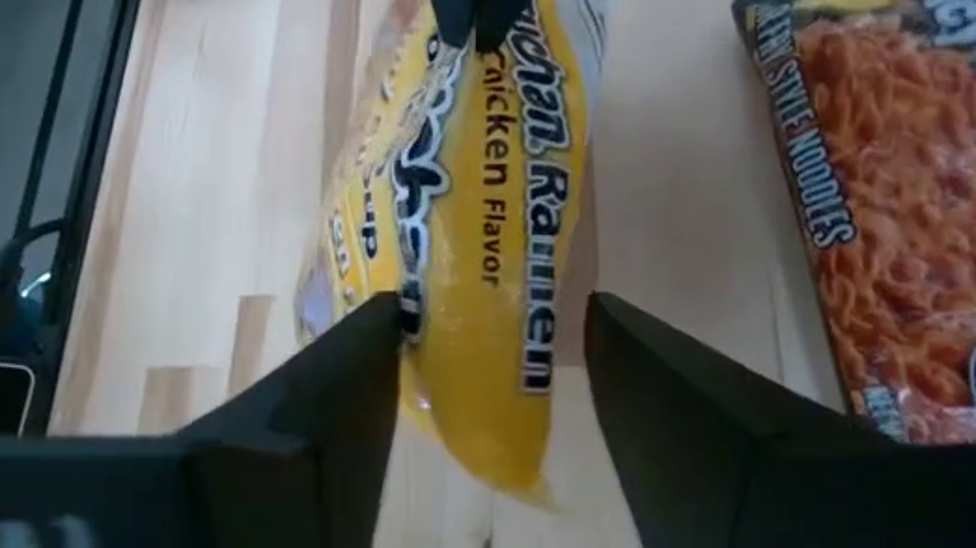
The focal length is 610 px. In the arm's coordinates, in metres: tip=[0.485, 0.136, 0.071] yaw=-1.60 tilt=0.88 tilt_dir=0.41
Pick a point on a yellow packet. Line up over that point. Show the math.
Yellow packet: pixel (454, 200)
Going straight down, the gripper lands at: (496, 320)
Gap right in the picture ≈ 0.000 m
Gap up in the picture ≈ 0.017 m
Picture right, in the arm's axes = (cos(yaw), sin(yaw)) = (cos(-1.60), sin(-1.60)) = (-0.029, -1.000)
Picture up, in the arm's axes = (-sin(yaw), cos(yaw)) = (1.000, -0.029)
Move = gap right * picture right + gap up * picture up = 0.000 * (-0.029, -1.000) + 0.017 * (1.000, -0.029) = (0.017, 0.000) m
New position = tip + move = (0.485, 0.136) + (0.017, 0.000) = (0.502, 0.136) m
Distance to move = sqrt(0.017^2 + 0.000^2) = 0.017 m
Lined up before the move (within 0.02 m)? 0.017 < 0.02, so yes
